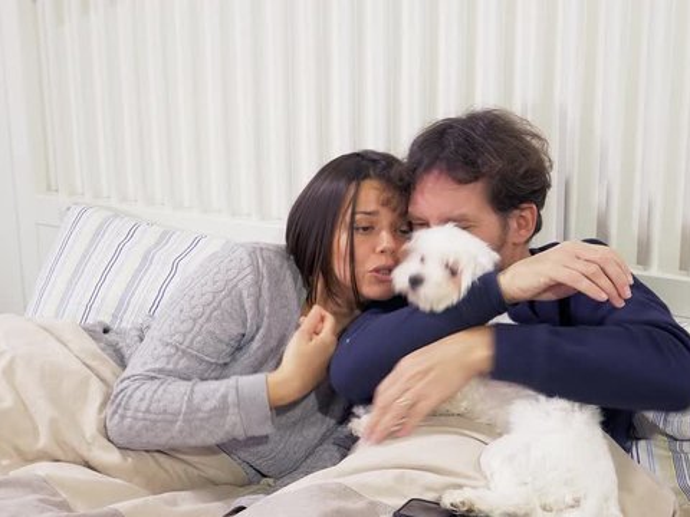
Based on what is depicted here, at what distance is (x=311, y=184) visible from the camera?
1.65m

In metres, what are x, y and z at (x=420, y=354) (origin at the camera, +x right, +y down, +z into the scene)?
(0.10, 0.13, 1.40)

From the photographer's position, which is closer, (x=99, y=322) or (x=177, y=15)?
(x=99, y=322)

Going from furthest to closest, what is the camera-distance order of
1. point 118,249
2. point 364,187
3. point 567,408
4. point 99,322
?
point 118,249 → point 99,322 → point 364,187 → point 567,408

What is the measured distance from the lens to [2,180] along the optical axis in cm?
280

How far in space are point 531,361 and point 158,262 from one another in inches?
38.9

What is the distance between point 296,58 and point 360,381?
3.09 ft

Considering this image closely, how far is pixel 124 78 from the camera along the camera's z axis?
246 centimetres

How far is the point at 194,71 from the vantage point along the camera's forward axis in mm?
2344

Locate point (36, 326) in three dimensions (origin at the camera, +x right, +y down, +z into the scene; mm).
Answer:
(-514, 114, 1691)

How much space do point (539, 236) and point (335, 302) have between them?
0.44m

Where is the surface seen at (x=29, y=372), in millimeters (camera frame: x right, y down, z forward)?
(-497, 180, 1597)

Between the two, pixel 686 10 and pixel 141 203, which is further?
pixel 141 203

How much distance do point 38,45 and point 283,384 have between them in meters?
1.55

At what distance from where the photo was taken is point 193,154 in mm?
2387

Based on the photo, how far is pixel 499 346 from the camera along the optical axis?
1.37 meters

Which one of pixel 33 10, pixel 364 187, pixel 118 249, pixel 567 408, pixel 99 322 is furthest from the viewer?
pixel 33 10

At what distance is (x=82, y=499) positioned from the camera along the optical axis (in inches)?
57.4

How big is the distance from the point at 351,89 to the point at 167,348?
2.51ft

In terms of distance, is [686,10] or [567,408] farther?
[686,10]

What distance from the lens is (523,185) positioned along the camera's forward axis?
1577mm

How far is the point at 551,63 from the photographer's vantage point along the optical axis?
183 cm

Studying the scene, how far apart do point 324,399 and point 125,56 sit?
120cm
